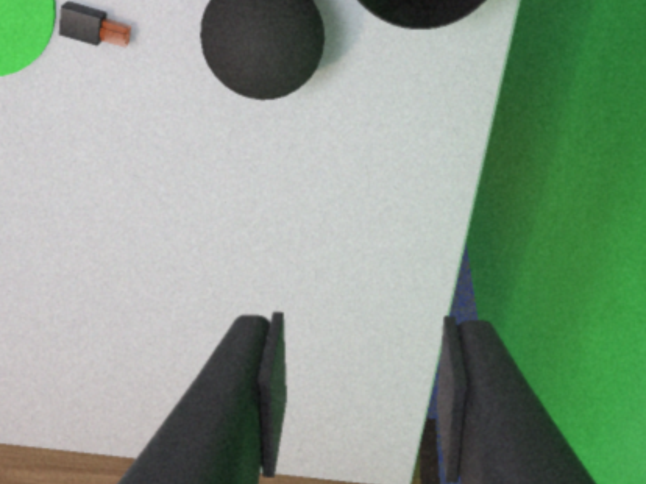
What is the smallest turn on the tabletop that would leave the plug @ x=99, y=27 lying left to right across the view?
Around 15°.

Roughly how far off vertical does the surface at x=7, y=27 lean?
Around 90°.

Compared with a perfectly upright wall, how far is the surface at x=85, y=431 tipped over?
Around 90°.

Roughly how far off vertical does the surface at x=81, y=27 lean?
Around 90°.

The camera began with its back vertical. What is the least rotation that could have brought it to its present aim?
Around 57°.

